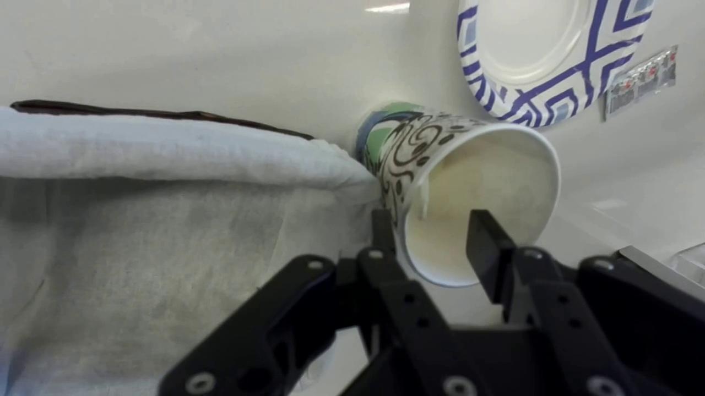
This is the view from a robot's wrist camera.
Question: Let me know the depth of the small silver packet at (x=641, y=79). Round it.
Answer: about 34cm

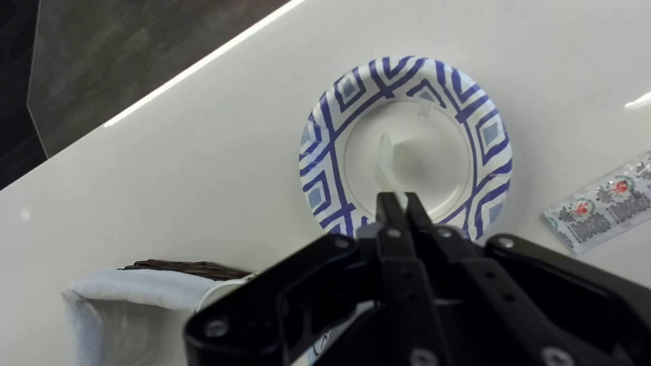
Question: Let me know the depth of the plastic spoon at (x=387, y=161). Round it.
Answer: about 28cm

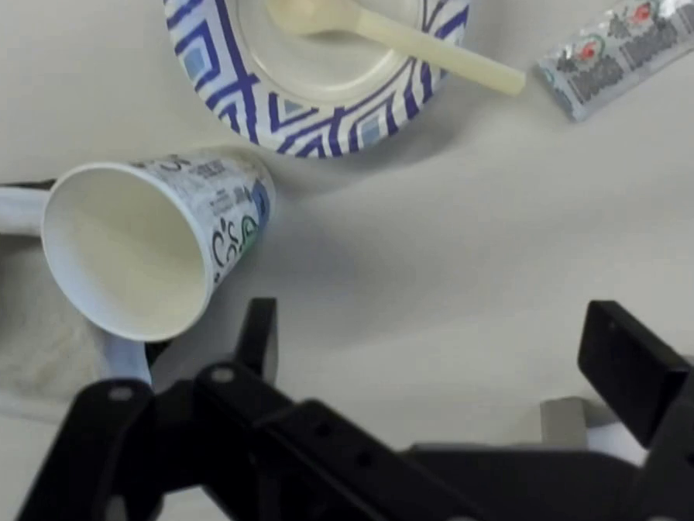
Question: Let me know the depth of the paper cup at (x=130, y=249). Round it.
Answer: about 29cm

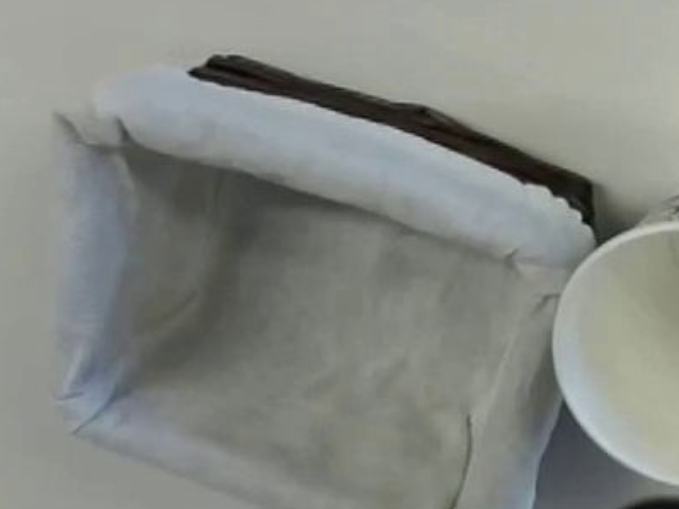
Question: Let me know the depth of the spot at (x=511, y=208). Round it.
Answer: about 40cm

